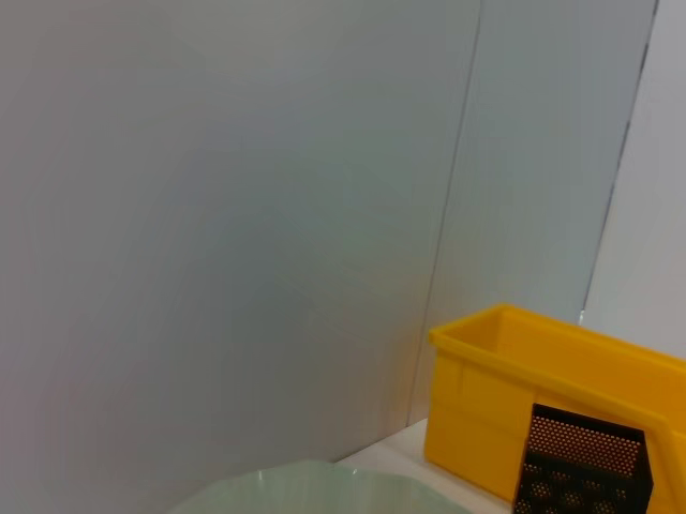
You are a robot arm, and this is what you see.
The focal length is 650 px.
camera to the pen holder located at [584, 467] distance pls 379 millimetres
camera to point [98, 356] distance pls 349 millimetres
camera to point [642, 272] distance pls 863 millimetres
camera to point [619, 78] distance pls 796 millimetres
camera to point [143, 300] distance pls 360 millimetres
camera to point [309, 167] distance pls 430 millimetres
